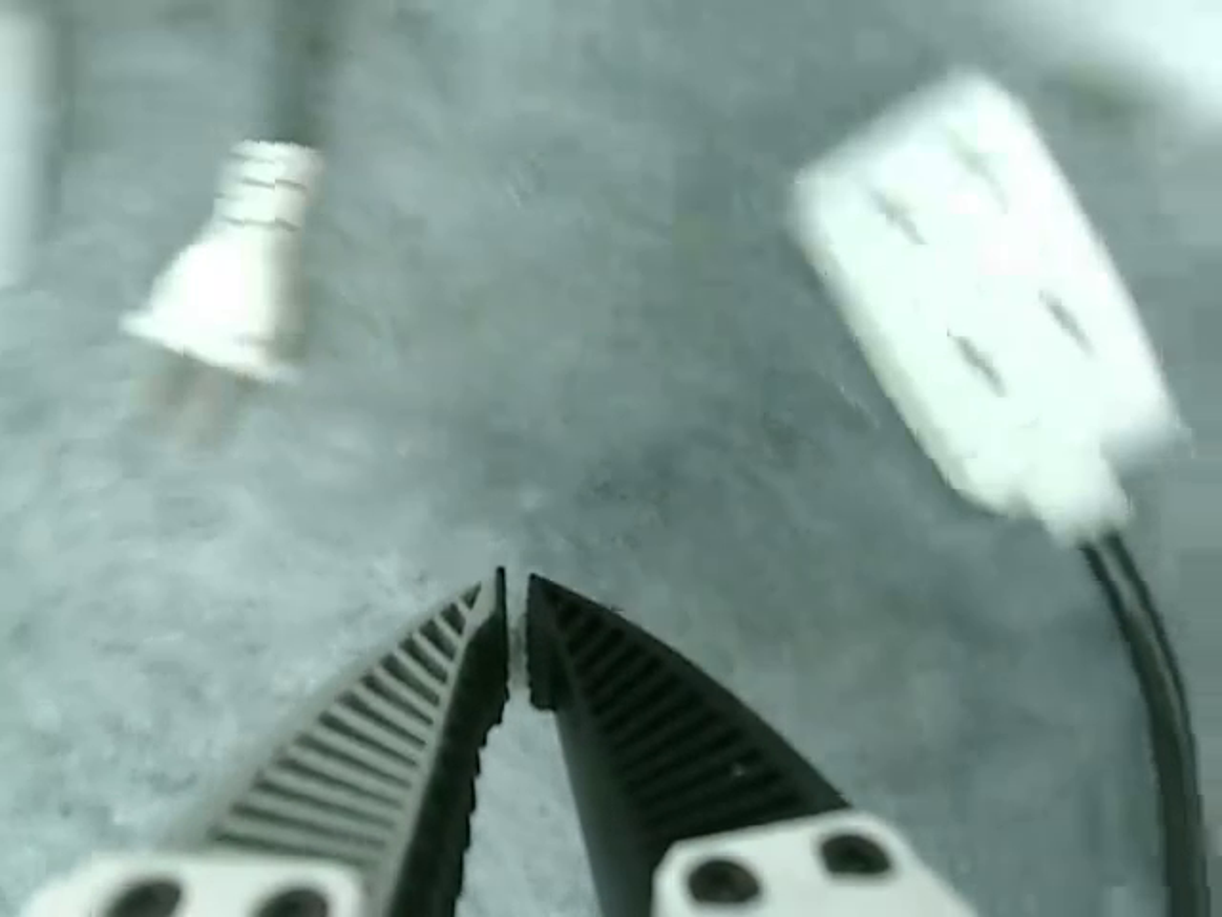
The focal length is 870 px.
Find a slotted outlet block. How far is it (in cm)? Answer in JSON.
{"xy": [974, 308], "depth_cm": 10.8}
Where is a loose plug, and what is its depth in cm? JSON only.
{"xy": [231, 287], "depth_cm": 12.7}
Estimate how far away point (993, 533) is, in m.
0.12
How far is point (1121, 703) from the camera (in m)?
0.12
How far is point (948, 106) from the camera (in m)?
0.12
